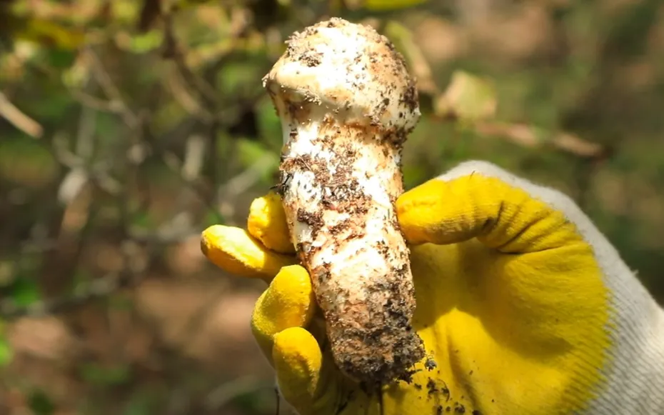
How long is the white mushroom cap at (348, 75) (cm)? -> Roughly 5.2 cm.
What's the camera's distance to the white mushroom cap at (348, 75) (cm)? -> Roughly 32.2 cm.
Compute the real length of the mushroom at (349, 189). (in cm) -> Roughly 13.3 cm.
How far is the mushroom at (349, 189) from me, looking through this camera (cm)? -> Roughly 32.2 cm.
